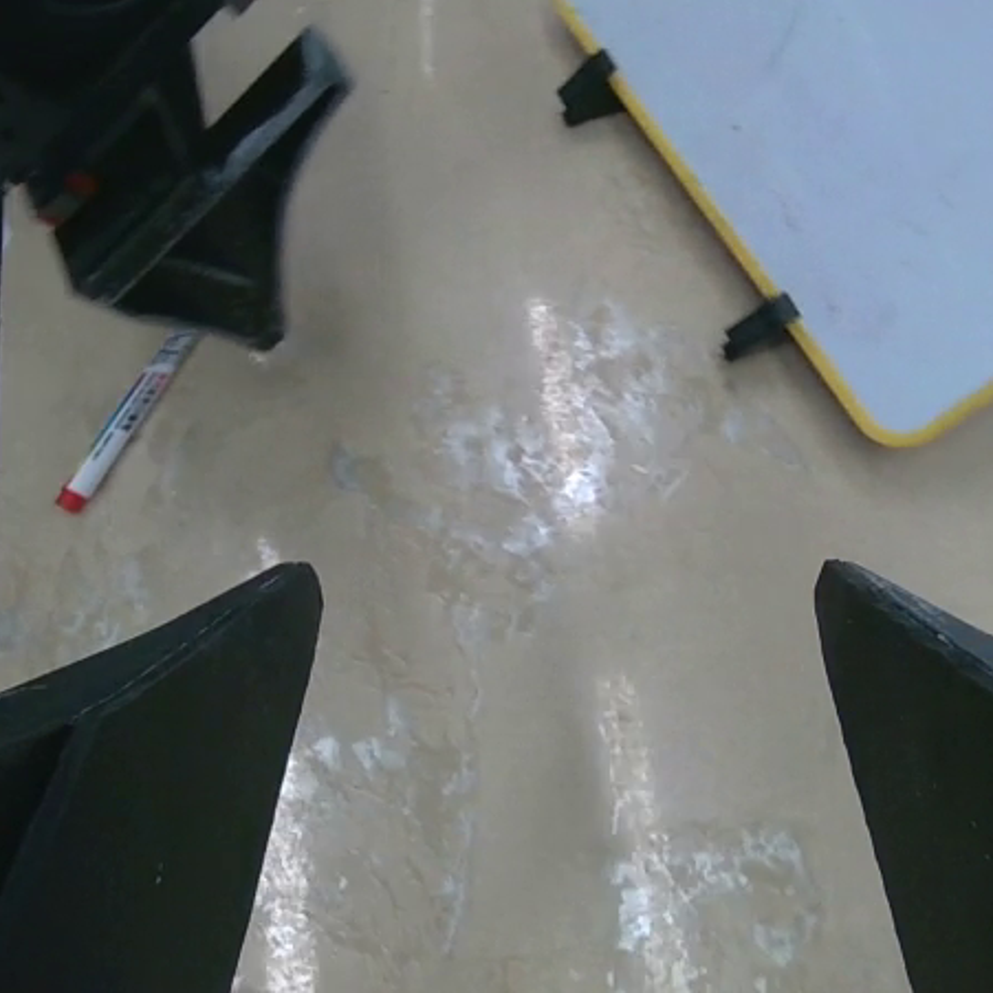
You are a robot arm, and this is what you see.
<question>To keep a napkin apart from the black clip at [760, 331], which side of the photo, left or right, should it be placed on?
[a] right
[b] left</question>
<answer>b</answer>
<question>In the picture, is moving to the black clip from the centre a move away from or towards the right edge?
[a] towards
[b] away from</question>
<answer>a</answer>
